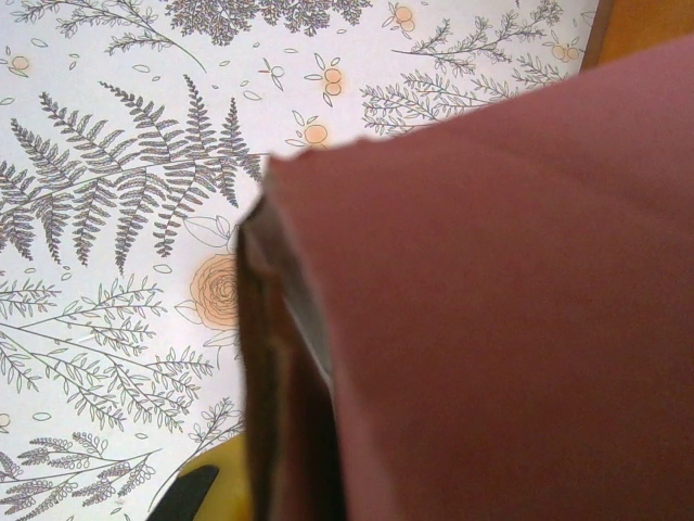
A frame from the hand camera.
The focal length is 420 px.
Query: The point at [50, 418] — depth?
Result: 20.4 cm.
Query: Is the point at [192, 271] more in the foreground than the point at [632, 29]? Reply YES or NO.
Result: YES.
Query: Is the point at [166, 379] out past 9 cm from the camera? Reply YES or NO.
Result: YES.
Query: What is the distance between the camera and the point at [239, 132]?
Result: 23.3 cm.
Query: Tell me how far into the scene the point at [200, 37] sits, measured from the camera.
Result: 23.5 cm.
